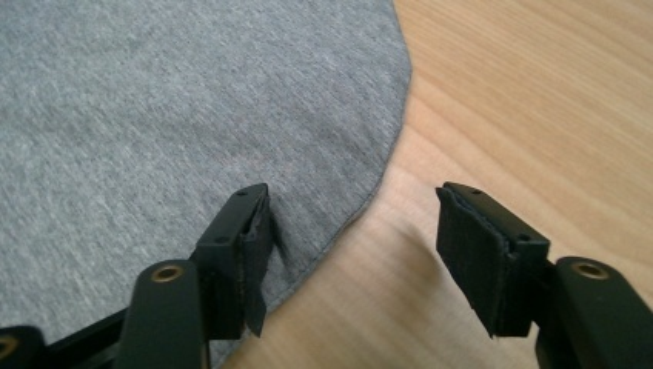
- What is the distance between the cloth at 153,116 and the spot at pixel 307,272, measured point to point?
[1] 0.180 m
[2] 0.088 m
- [2]
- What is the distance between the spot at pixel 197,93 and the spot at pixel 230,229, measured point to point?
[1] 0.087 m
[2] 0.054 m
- [1]
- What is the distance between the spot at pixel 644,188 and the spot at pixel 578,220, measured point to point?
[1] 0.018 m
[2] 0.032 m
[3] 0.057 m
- [2]
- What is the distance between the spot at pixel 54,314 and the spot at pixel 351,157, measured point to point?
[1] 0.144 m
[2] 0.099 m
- [2]
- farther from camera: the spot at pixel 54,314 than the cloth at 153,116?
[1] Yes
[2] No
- [2]
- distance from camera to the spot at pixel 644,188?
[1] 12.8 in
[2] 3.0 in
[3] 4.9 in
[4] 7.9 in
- [3]
